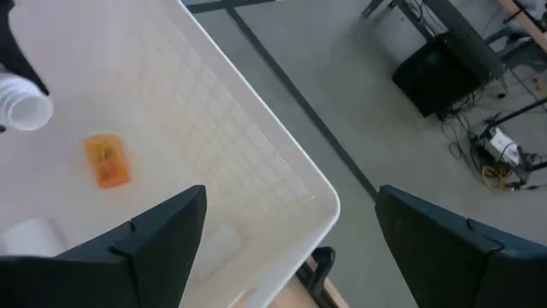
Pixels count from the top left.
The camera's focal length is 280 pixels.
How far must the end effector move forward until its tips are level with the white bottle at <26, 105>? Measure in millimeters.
118 mm in the pointing direction.

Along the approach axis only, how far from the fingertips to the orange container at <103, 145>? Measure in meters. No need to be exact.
0.26 m ahead.

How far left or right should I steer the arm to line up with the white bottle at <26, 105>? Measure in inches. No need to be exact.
Close to 8 in to the left.

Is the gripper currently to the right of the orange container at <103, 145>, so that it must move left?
Yes

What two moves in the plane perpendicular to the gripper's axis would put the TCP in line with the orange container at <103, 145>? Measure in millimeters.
Move 237 mm to the left and 65 mm down.

